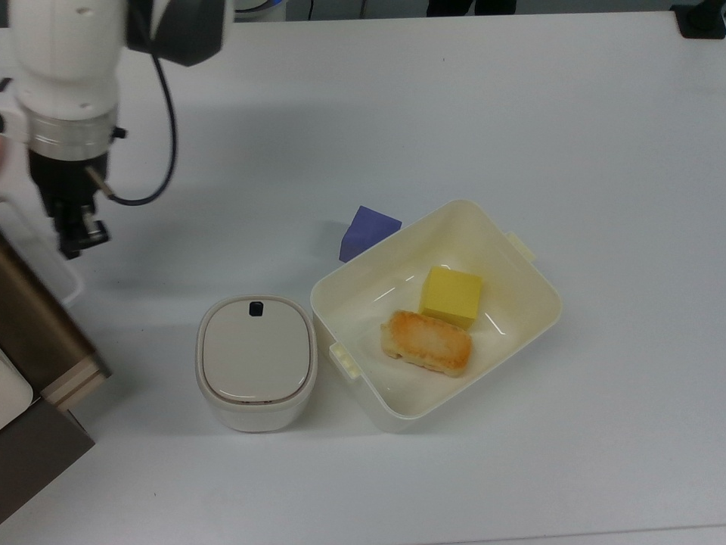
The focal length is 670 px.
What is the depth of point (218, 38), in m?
0.602
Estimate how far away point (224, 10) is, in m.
0.589
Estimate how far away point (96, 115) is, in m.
0.575
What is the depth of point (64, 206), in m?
0.670
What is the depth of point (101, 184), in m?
0.657
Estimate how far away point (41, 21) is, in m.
0.492
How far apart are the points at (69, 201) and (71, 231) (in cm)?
6.5
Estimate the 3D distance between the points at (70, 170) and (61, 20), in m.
0.158
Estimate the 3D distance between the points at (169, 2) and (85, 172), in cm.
17.1
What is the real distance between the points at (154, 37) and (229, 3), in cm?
7.2
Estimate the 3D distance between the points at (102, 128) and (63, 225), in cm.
14.8
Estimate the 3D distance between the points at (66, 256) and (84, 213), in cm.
10.6
